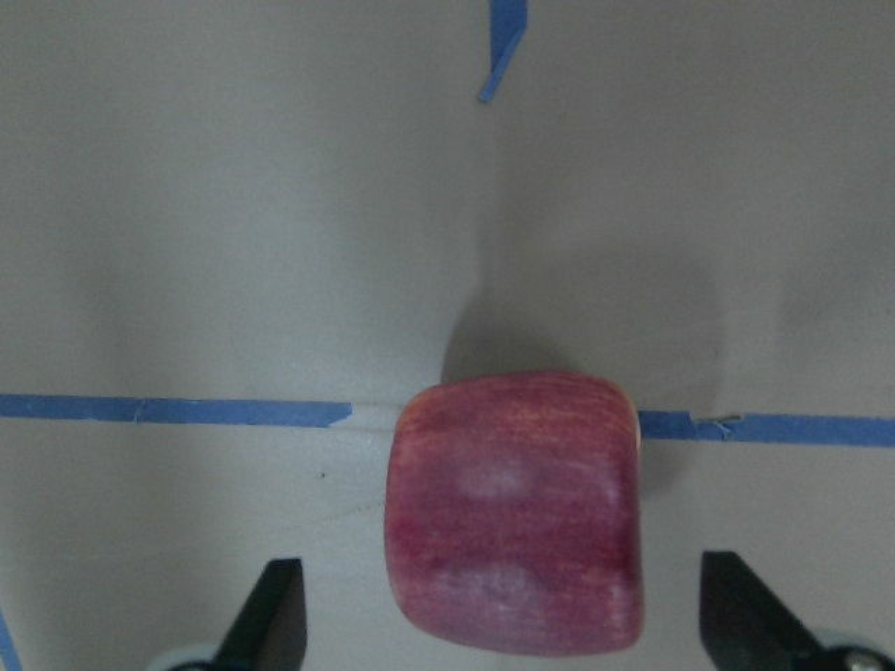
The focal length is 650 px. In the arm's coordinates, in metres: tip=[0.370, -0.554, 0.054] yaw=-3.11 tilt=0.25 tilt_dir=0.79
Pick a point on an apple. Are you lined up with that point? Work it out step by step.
Apple: at (513, 517)
Going straight down, the gripper lands at: (498, 569)
Error right in the picture ≈ 0.005 m
Error up in the picture ≈ 0.018 m
Picture right, in the arm's axes = (cos(yaw), sin(yaw)) = (cos(-3.11), sin(-3.11)) = (-1.000, -0.032)
Picture up, in the arm's axes = (-sin(yaw), cos(yaw)) = (0.032, -1.000)
Move = error right * picture right + error up * picture up = 0.005 * (-1.000, -0.032) + 0.018 * (0.032, -1.000) = (-0.004, -0.018) m
Target = tip + move = (0.370, -0.554) + (-0.004, -0.018) = (0.366, -0.572) m
Distance to move = sqrt((-0.004)^2 + (-0.018)^2) = 0.018 m
Lined up (within 0.02 m)? 0.018 < 0.02, so yes
